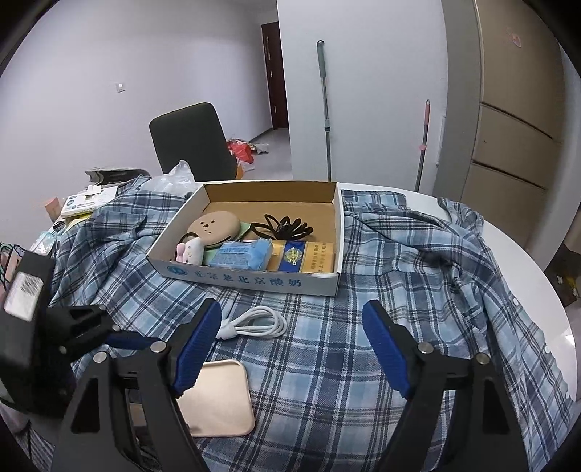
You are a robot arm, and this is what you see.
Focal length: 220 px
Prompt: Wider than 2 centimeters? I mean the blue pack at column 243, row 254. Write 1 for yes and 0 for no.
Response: 1

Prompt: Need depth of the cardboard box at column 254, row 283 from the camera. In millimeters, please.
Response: 237 millimeters.

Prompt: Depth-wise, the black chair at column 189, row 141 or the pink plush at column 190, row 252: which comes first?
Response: The pink plush.

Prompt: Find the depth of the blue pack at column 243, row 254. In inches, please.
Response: 9.2 inches.

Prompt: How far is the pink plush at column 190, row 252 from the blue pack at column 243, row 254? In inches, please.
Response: 3.0 inches.

